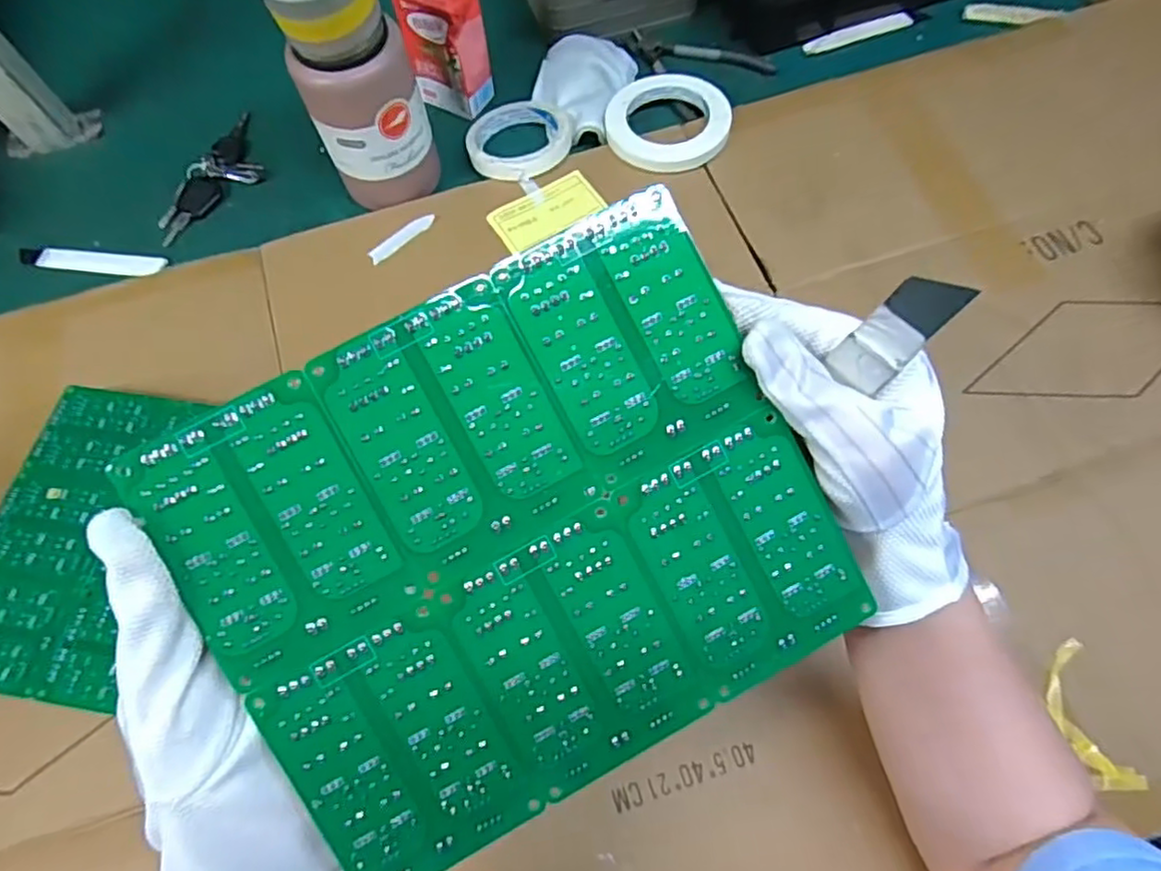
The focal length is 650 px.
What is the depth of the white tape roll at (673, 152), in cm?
60.2
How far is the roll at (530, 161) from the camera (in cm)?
60.3
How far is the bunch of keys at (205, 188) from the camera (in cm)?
60.9
